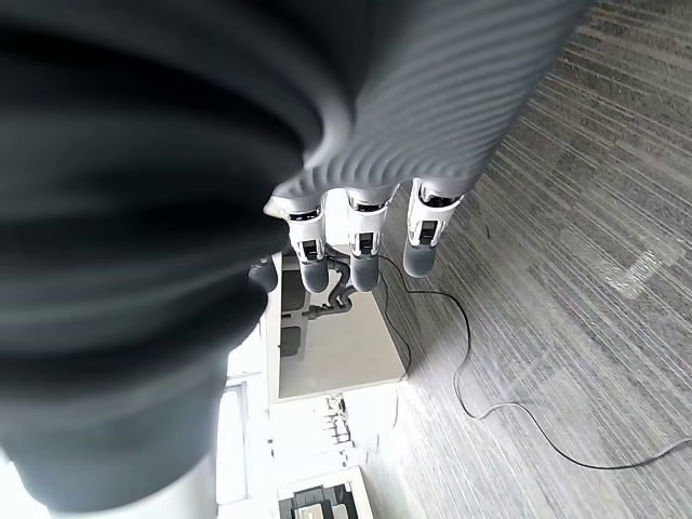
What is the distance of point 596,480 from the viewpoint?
67.6cm

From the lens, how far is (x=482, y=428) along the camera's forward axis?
98.1 cm

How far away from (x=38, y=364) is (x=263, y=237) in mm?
42

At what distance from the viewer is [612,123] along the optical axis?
58.5cm

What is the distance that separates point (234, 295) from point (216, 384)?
0.021 metres

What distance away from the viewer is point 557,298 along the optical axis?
0.727 meters

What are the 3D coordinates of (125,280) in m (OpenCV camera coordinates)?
(-0.031, 0.000, 0.051)

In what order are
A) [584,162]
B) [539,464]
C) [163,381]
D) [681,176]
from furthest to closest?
[539,464] → [584,162] → [681,176] → [163,381]

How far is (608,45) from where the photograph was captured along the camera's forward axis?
57.3 cm

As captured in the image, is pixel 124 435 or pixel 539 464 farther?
pixel 539 464

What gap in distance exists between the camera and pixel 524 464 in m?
0.848

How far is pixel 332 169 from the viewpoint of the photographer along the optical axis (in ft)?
0.297

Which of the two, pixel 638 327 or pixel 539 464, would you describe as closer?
pixel 638 327

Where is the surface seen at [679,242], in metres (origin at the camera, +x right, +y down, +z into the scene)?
(0.537, -0.053, 0.516)

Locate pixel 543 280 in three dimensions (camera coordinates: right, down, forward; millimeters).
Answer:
(472, 7, 754)

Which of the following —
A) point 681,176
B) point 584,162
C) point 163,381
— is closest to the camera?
point 163,381

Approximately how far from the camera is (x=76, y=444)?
6.3 centimetres

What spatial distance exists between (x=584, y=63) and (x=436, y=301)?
71.3 cm

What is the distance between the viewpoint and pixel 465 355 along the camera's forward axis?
102.1 cm

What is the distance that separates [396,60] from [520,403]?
0.974 metres

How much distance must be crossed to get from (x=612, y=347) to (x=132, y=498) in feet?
2.624

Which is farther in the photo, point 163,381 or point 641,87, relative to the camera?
point 641,87

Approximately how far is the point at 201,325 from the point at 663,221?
2.399ft
